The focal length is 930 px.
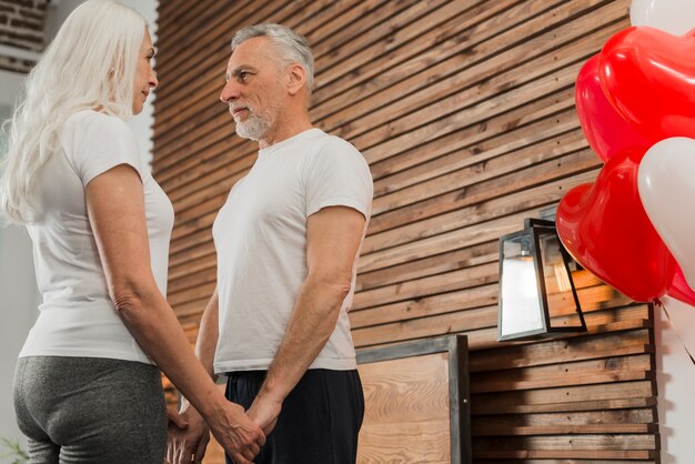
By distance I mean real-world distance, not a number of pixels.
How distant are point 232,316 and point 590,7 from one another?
1.68 m

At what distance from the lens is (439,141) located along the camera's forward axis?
11.3 feet

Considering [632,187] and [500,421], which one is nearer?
[632,187]

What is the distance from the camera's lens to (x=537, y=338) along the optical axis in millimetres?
2822

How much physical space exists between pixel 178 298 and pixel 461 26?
2.43 m

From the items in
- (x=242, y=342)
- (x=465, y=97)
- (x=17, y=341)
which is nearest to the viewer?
(x=242, y=342)

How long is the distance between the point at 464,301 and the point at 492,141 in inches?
22.1

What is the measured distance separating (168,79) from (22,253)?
2478 mm

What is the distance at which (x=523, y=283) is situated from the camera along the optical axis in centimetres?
277

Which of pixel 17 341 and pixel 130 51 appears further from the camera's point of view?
pixel 17 341

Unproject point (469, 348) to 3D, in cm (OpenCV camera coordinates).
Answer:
(41, 40, 316)

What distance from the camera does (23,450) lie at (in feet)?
22.6

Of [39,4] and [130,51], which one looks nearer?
[130,51]

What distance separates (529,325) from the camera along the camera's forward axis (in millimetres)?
2729

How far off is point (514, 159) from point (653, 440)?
1.04 m

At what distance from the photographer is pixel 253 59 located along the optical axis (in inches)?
86.0

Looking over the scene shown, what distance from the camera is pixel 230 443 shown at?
68.3 inches

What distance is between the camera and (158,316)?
1601mm

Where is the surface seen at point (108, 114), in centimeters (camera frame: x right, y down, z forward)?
(-43, -21, 168)

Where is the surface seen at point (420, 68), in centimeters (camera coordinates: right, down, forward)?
(28, -64, 361)

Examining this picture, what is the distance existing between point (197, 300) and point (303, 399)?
125 inches

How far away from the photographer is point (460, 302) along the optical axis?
3.23 metres

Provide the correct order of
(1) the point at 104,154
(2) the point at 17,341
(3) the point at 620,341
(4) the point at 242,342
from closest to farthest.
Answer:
(1) the point at 104,154 < (4) the point at 242,342 < (3) the point at 620,341 < (2) the point at 17,341
